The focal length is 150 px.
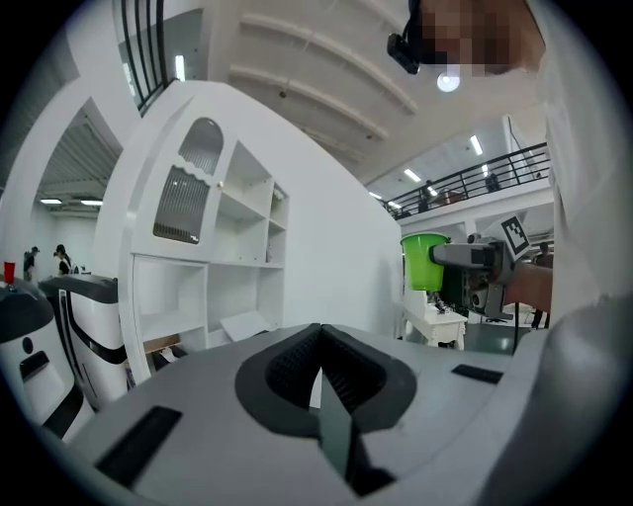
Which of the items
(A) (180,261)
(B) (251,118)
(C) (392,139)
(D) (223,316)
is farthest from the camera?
(C) (392,139)

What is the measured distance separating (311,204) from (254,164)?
76.3 cm

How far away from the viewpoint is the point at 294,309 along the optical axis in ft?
4.094

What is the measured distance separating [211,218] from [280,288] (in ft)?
2.630

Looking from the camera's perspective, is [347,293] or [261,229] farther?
[347,293]

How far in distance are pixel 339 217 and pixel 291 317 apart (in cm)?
120.7

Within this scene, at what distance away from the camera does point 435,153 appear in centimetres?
335.3

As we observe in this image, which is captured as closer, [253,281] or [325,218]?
[253,281]

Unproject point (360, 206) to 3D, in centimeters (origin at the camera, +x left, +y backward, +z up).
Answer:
(-59.5, -202.2, 62.6)

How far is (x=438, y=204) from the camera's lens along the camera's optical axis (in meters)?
3.153

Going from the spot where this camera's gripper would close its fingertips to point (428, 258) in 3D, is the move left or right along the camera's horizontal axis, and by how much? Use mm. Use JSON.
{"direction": "right", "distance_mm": 139}

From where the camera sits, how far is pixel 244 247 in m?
0.972

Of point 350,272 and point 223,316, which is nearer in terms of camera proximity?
point 223,316

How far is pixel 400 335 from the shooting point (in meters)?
2.122

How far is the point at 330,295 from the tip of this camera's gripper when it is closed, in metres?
1.456

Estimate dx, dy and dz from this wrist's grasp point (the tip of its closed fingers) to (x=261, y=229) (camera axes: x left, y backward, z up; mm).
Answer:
(386, -843, 190)

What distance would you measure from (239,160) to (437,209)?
359.4 cm

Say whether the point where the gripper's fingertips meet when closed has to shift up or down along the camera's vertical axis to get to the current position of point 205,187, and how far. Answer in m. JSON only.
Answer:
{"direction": "up", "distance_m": 0.310}

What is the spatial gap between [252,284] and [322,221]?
94.0cm

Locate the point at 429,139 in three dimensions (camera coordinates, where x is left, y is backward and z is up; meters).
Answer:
(-3.132, -3.039, 3.116)

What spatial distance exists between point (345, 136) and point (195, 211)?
15.891ft

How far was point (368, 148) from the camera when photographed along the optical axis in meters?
4.091

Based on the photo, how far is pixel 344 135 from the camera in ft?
12.393

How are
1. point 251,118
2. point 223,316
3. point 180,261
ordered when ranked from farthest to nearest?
point 251,118 → point 223,316 → point 180,261

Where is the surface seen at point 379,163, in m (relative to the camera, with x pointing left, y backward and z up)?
(-1.893, -4.080, 2.703)

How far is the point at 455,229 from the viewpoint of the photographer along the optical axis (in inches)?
98.28

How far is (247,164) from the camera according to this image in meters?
0.838
